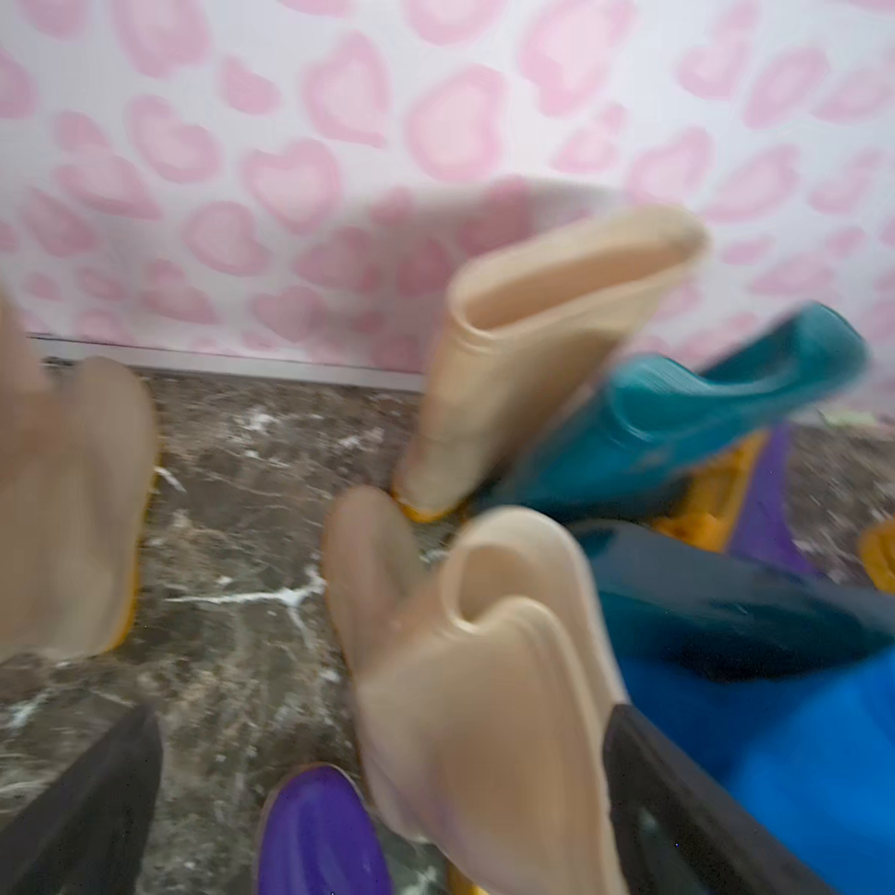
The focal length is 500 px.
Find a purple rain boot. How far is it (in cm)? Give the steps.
Pixel: (318, 846)
Edges: (258, 829), (374, 829)
Apparent size = 374 − 258 = 116 px
Real size ≈ 7.7 cm
Depth = focal length × real size ÷ apparent size = 500 × 7.7 ÷ 116 = 33.2 cm
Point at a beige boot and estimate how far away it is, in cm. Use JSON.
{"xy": [512, 337], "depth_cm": 23.3}
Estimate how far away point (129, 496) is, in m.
0.421
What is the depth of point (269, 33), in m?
0.287
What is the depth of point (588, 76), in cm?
30.8
